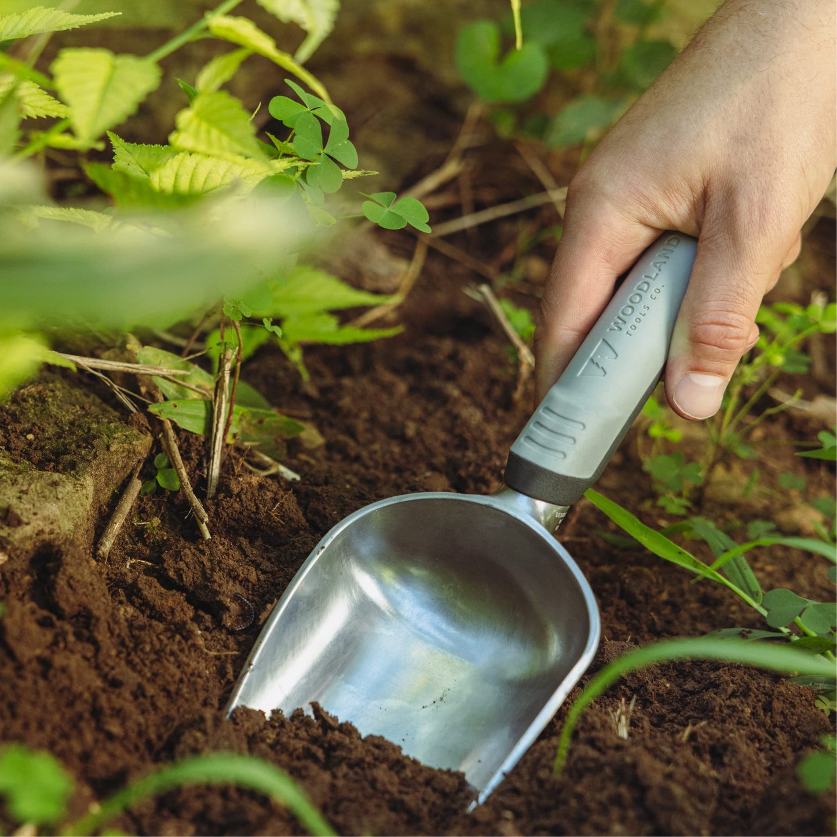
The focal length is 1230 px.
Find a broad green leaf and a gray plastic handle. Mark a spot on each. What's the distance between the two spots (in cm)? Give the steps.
Broad green leaf: at (315, 295), depth ≈ 47.4 cm
Gray plastic handle: at (603, 381), depth ≈ 41.0 cm
Gap across the image ≈ 10.8 cm
Depth gap = 47.4 - 41.0 = 6.4 cm
Distance = sqrt(gap across the image^2 + depth gap^2) = sqrt(10.8^2 + 6.4^2) = 12.6 cm
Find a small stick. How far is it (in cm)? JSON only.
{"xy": [218, 420], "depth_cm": 41.9}
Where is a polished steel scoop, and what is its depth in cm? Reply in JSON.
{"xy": [471, 571], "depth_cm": 41.0}
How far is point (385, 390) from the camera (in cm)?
52.6
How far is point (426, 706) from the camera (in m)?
0.388
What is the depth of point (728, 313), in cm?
41.7
